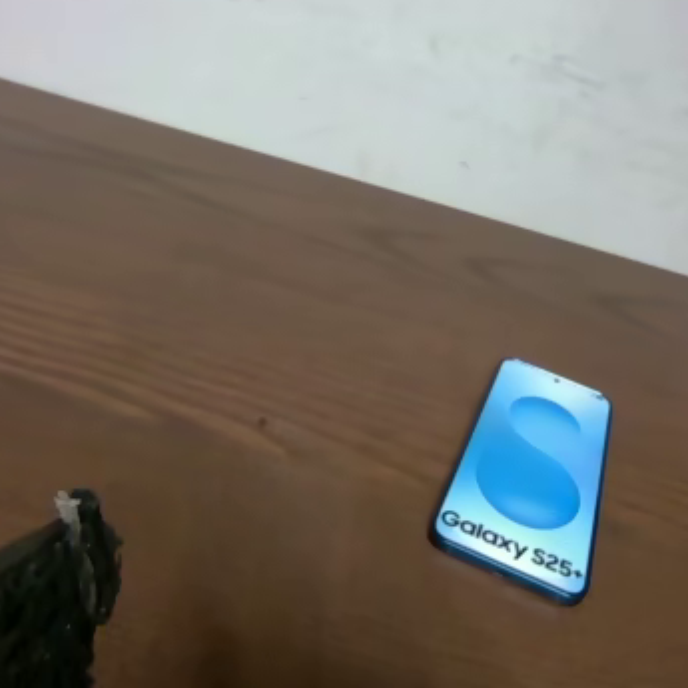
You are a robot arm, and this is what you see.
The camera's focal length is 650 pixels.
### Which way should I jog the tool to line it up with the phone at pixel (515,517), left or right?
right

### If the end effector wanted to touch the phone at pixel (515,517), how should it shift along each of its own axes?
right: 41 mm, down: 143 mm, forward: 166 mm

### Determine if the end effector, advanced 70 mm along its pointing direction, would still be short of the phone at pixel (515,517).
yes

